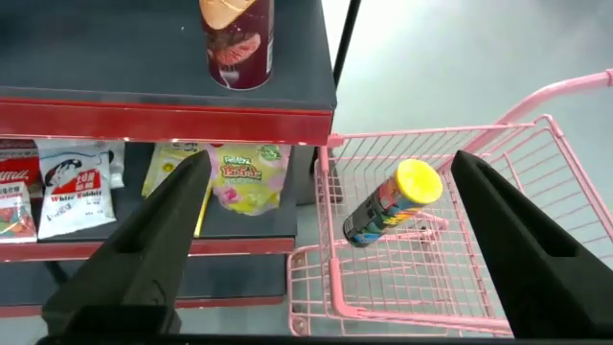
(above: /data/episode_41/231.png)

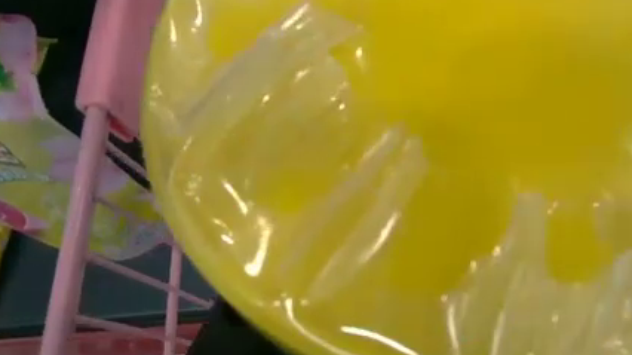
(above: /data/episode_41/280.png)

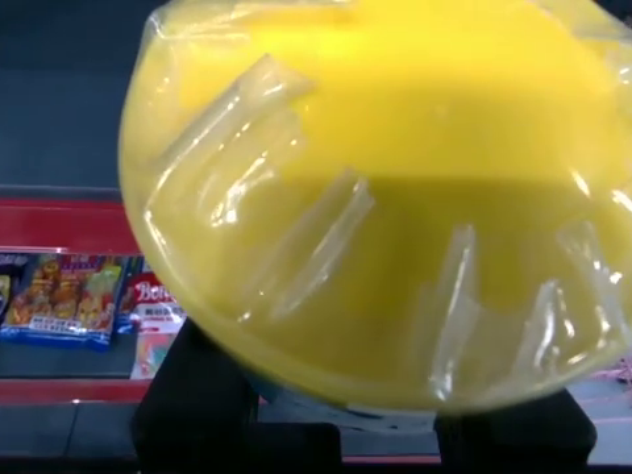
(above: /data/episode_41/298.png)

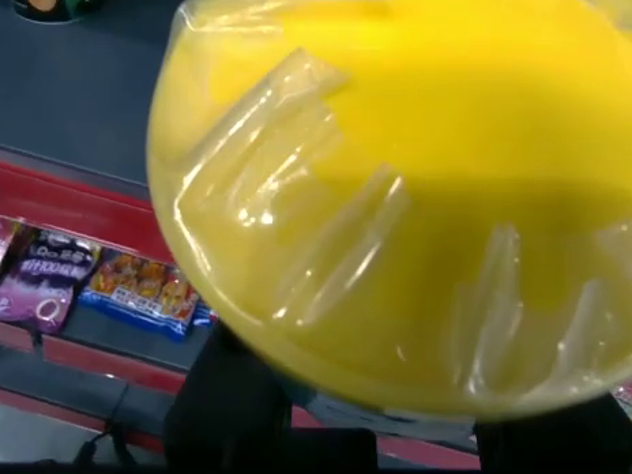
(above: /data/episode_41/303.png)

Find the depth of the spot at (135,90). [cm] 33.6
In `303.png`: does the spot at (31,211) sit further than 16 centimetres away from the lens Yes
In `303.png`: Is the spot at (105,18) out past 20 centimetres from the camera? Yes
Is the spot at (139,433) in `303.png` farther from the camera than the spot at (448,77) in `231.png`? No
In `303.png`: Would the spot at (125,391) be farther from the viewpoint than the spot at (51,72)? Yes
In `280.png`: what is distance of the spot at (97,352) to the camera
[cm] 40.2
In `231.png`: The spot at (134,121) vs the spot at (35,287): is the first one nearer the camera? Yes
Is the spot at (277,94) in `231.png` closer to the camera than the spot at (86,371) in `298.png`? Yes
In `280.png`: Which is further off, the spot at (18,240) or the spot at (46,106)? spot at (18,240)
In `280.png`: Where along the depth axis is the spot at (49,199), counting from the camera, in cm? 32.8
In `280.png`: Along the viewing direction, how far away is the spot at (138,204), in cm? 34.3
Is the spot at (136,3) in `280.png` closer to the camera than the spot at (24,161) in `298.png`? Yes
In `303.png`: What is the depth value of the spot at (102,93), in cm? 33.1
